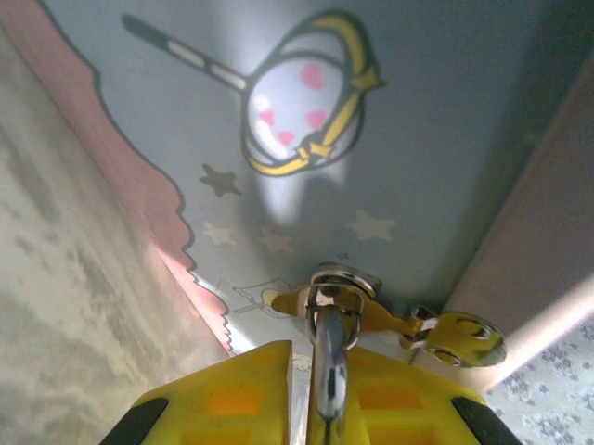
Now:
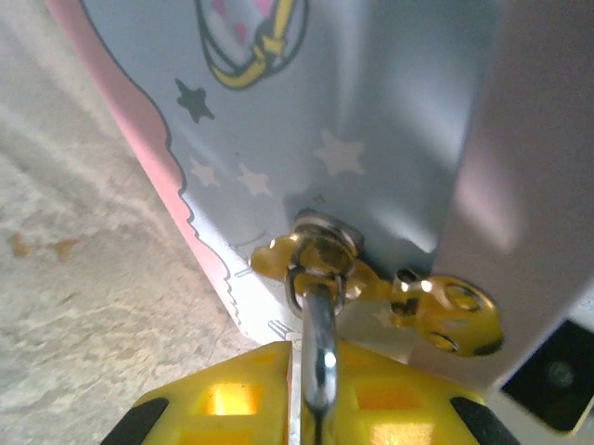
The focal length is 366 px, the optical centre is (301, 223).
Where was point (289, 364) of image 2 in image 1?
on the gripper
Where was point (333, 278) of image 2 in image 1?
moved
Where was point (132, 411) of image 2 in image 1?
on the gripper
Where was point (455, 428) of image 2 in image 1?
on the gripper
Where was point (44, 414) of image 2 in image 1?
out of view
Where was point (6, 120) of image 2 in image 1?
out of view
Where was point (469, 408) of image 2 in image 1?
on the gripper
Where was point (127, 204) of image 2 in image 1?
[59, 395]
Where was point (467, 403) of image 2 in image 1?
on the gripper
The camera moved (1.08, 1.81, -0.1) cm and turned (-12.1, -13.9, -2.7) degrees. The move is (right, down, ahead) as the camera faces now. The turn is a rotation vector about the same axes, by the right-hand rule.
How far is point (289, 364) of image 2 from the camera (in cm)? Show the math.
Same point in image 1: it moves with the camera, so can't triangulate
Estimated depth: about 7.6 cm
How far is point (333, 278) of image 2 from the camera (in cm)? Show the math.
Same point in image 1: it moved, so can't triangulate
Estimated depth: about 7.2 cm
